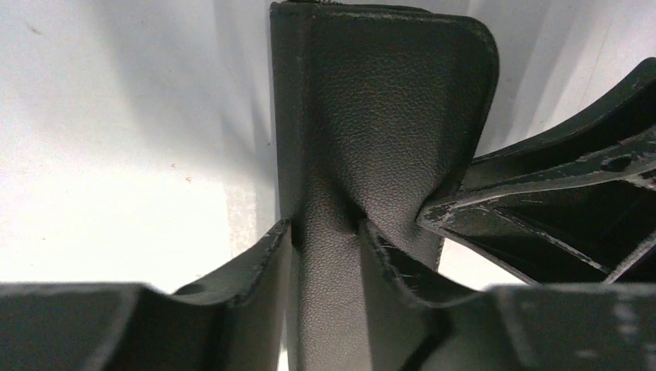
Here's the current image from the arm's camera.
would 40 mm of forward travel leave the gripper short of the leather at (363, 116)
1: No
2: Yes
=> 1
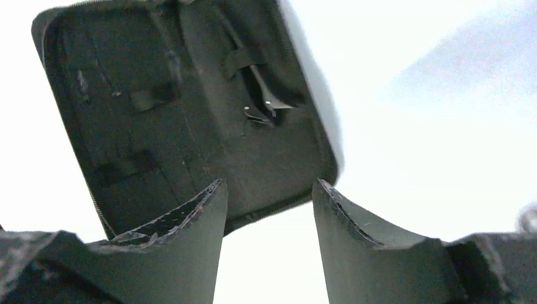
would 40 mm of forward travel leave the gripper short of the silver scissors at (266, 95)
1: Yes
2: No
=> 1
